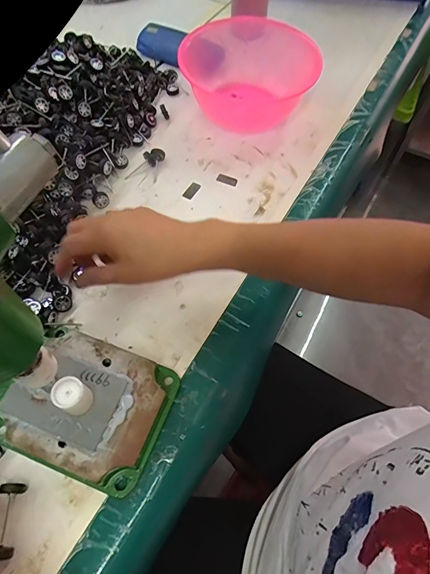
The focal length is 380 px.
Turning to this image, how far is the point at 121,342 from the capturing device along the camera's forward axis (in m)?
0.395

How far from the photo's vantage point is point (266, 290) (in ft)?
1.394

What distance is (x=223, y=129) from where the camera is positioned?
55.3cm

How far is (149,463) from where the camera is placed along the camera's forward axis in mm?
339

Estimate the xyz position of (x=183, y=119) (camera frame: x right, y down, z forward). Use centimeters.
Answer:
(-4.7, -25.2, 56.5)

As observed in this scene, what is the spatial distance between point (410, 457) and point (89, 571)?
265mm

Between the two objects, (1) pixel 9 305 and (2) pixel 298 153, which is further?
(2) pixel 298 153

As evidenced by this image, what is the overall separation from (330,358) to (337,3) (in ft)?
3.080

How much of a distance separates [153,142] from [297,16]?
22.55 inches

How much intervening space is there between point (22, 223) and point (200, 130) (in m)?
0.287

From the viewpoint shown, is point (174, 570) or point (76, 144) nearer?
point (76, 144)

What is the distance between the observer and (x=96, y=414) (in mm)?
320

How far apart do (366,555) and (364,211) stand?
64.89 inches

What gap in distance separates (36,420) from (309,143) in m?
0.487

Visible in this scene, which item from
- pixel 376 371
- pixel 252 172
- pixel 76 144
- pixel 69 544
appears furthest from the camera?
pixel 376 371

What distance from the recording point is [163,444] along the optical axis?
348mm

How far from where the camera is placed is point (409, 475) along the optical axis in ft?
0.833

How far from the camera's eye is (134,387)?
1.119ft

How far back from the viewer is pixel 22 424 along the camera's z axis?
0.324m

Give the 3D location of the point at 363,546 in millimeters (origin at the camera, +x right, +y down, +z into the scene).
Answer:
(101, 176, 255)

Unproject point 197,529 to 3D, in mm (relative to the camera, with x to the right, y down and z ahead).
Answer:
(-26, 362, 560)

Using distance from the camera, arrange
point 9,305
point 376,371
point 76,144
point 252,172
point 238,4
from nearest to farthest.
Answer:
point 9,305
point 76,144
point 252,172
point 238,4
point 376,371

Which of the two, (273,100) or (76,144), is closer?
(76,144)
